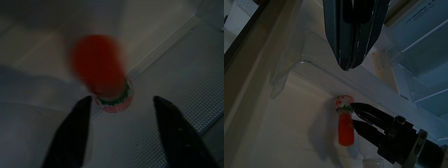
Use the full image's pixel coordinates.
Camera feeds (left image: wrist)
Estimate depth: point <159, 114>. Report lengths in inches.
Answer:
It's about 3.7 in away.
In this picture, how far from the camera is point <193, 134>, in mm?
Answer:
I'd estimate 70 mm.
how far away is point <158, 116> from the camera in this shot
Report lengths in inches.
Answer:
Roughly 3.7 in.
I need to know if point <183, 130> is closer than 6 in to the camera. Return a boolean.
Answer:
true
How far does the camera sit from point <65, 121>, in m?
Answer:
0.079 m.
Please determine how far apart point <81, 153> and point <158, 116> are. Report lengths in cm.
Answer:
roughly 5.4 cm
